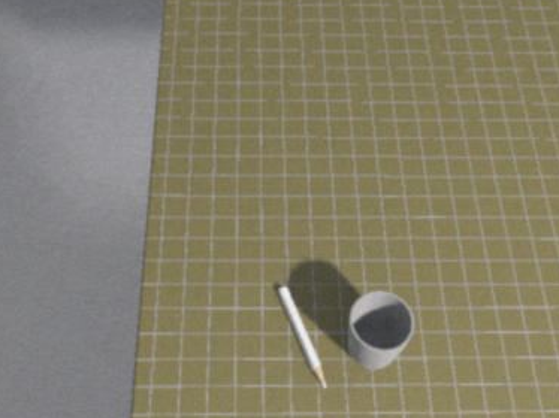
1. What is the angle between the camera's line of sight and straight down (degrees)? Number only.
30
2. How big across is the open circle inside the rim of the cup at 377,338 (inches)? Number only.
1.9
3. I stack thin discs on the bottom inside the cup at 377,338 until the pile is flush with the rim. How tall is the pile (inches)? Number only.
2.1
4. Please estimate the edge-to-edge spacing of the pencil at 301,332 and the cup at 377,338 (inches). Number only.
1.1
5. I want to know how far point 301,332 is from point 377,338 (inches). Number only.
2.6
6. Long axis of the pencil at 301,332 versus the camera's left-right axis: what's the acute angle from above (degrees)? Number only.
68
